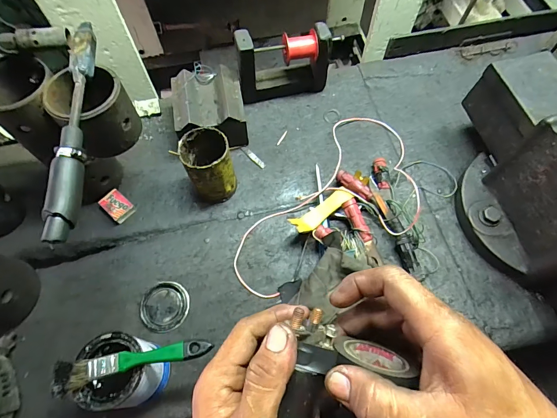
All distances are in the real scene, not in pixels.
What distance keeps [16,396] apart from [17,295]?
0.492 ft

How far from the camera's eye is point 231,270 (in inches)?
21.61

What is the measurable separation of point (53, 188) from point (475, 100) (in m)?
0.64

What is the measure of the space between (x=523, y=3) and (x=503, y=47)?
51.7 cm

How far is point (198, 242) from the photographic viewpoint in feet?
1.86

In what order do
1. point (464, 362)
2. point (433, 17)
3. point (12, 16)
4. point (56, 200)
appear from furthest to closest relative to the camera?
point (12, 16) → point (433, 17) → point (56, 200) → point (464, 362)

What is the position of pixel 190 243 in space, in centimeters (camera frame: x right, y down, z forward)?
(-14.7, 5.7, 56.6)

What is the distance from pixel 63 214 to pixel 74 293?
0.29 m

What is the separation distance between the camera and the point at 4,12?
59.42 inches

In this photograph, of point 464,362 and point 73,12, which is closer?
point 464,362

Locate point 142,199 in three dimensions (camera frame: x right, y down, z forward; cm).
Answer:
(-24.2, -1.8, 59.9)

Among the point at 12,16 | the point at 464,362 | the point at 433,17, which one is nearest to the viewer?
the point at 464,362

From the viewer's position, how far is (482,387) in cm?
17.0

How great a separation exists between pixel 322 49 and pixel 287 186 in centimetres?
24.5

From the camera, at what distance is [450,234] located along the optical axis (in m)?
0.57

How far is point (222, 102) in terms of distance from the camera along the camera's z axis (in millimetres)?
570

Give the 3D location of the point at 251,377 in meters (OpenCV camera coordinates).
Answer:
(-0.016, 0.098, 0.197)

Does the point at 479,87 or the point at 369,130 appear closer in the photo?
the point at 479,87

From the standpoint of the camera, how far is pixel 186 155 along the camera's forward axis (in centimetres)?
54.4

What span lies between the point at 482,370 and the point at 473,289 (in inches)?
16.04

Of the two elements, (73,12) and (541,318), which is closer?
(541,318)

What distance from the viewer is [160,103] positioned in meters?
0.67

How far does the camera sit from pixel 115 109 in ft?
1.31
